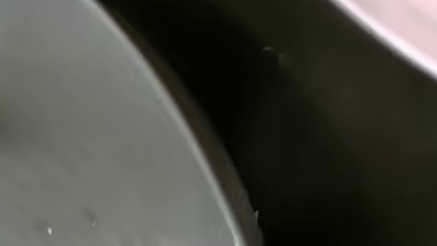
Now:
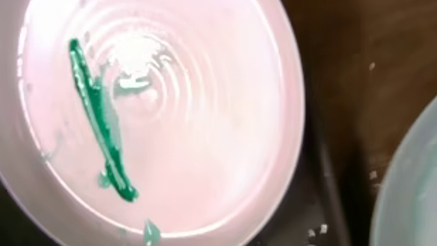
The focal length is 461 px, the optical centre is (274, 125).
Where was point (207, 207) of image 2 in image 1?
out of view
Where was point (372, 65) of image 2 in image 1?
out of view
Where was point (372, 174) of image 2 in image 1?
out of view
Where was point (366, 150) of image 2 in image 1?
out of view
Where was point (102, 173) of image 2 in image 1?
out of view
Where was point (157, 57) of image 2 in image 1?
out of view
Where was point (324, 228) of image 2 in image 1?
out of view
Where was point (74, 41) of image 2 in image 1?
out of view
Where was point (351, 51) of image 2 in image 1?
out of view
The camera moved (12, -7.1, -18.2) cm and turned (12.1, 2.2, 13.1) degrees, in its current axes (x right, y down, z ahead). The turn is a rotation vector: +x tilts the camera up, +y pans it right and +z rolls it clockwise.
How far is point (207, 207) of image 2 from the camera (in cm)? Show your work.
In image 1: out of view, so can't triangulate
Depth ~ 23.8 cm
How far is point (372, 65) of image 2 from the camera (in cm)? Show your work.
In image 1: out of view, so can't triangulate
Depth ~ 21.4 cm
